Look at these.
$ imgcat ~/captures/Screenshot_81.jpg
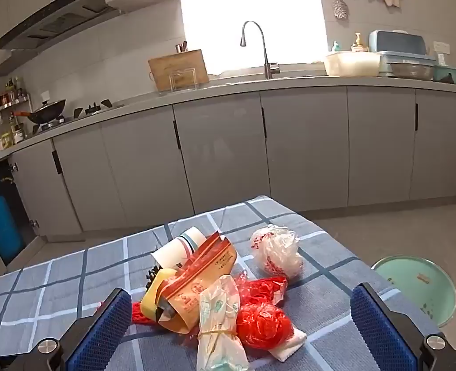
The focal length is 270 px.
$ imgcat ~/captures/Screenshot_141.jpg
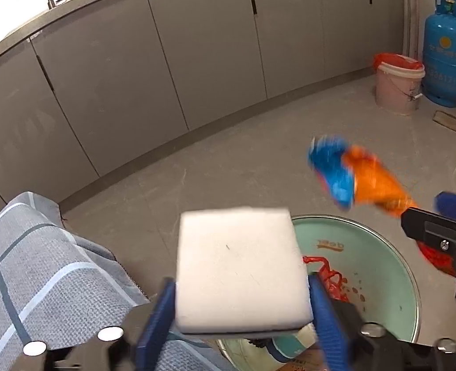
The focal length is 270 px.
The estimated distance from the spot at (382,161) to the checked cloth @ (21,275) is 1094 millimeters.
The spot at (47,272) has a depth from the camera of 199 millimeters.
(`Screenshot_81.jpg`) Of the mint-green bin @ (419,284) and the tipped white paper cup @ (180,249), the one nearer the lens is the tipped white paper cup.
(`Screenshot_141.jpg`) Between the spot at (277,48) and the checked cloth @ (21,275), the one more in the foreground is the checked cloth @ (21,275).
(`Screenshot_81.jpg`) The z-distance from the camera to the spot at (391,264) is 536 millimeters.
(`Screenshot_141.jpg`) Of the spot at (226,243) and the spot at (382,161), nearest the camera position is the spot at (226,243).
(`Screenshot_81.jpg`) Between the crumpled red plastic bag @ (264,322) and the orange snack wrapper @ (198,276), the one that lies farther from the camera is the orange snack wrapper.
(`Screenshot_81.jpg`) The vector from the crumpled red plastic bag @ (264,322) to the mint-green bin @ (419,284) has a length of 494 millimeters.
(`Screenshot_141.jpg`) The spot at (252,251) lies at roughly 110 millimeters from the camera.
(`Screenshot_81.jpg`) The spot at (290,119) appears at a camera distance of 1265 millimeters.
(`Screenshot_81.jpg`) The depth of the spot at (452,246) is 1010 millimeters.
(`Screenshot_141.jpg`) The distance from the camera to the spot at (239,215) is 122 millimeters.
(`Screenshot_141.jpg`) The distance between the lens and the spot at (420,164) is 878 millimeters.
